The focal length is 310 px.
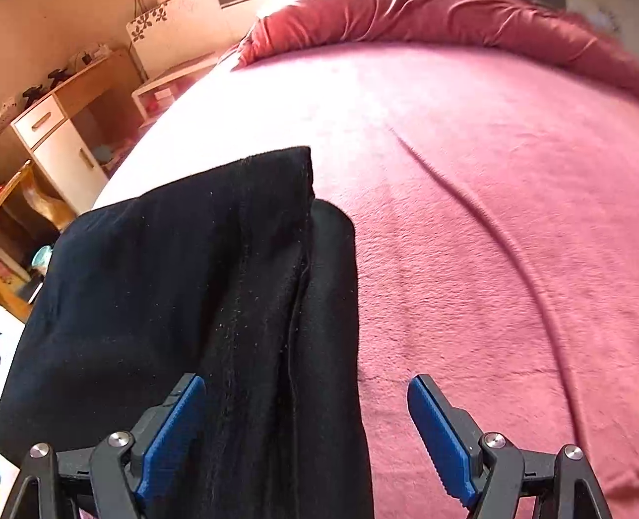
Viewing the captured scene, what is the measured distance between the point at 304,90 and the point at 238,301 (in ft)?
1.483

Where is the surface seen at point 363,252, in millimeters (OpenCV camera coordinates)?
(31, -5, 216)

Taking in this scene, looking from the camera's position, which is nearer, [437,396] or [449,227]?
[437,396]

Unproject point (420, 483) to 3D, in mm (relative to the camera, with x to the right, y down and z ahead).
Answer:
(53, 110, 118)

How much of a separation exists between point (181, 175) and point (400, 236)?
278mm

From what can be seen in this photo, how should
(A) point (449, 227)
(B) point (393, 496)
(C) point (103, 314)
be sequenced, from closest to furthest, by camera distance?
1. (B) point (393, 496)
2. (C) point (103, 314)
3. (A) point (449, 227)

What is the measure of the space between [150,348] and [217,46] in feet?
5.849

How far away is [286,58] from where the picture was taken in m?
0.704

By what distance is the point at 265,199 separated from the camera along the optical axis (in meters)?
0.159

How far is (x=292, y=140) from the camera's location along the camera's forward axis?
0.344m

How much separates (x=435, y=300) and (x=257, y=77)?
0.648m

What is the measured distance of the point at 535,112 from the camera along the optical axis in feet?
1.146

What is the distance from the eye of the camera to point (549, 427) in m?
0.117

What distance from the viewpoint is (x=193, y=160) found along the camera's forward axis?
0.371m

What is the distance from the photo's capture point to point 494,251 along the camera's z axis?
19.8 cm

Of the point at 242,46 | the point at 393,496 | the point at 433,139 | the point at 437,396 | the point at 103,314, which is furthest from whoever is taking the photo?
the point at 242,46

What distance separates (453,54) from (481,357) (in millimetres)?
751

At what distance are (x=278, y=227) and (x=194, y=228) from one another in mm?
48

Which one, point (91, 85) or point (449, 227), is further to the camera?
point (91, 85)

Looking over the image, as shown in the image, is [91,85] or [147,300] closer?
[147,300]

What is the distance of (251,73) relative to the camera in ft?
2.132

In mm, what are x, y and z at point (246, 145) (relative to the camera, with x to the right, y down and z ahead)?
(-90, -146, 362)

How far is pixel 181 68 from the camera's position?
4.191 ft
